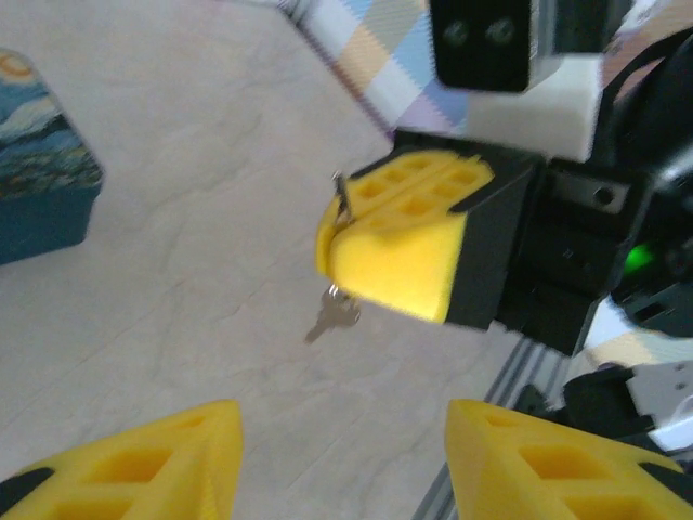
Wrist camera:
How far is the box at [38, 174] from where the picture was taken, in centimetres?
Somewhere near 26.6 cm.
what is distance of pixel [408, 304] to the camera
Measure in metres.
The depth is 0.124 m.
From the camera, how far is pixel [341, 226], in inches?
The depth is 4.9 in.
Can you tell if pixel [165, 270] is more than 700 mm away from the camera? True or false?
False.
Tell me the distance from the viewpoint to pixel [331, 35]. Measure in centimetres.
I'd estimate 81.5 cm.
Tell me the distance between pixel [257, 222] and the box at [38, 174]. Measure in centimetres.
About 21.5 cm, straight-line.
